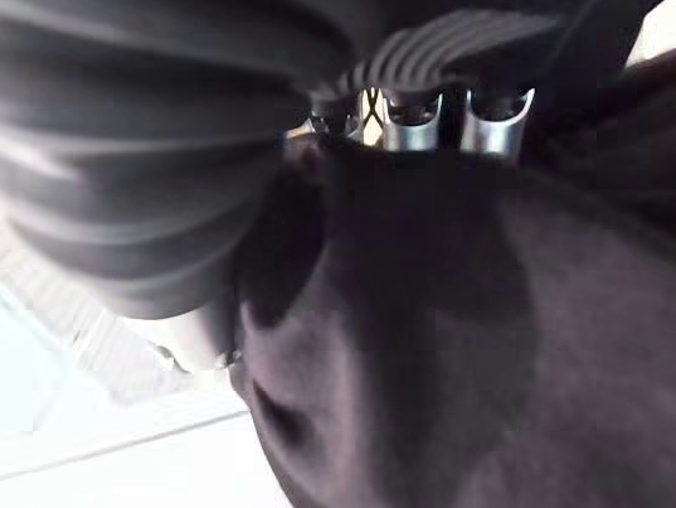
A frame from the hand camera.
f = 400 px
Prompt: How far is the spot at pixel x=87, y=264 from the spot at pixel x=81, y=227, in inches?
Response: About 0.4 inches apart.

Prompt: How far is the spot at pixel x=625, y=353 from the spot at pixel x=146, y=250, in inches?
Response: About 3.4 inches apart.

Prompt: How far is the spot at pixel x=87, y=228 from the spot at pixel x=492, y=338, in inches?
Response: About 3.0 inches apart.

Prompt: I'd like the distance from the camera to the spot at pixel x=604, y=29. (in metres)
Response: Depth: 0.102 metres.

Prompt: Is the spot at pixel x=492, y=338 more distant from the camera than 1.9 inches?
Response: yep

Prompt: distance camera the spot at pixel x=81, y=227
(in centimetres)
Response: Maybe 6.6 centimetres.

